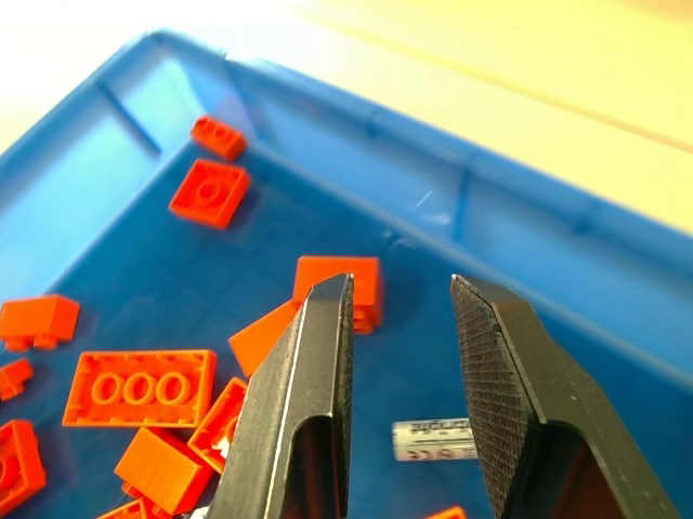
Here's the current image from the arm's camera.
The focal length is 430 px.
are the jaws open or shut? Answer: the jaws are open, with a gap between them.
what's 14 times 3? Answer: it's 42
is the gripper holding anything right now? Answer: no, there doesn't seem to be anything held between its jaws.
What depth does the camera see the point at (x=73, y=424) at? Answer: About 170 mm.
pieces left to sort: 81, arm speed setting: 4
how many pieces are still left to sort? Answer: there are 81 pieces left to sort.
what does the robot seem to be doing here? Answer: it looks like it's reaching into a blue bin to pick something up.
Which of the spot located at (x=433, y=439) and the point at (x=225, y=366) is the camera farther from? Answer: The more distant is the point at (x=225, y=366).
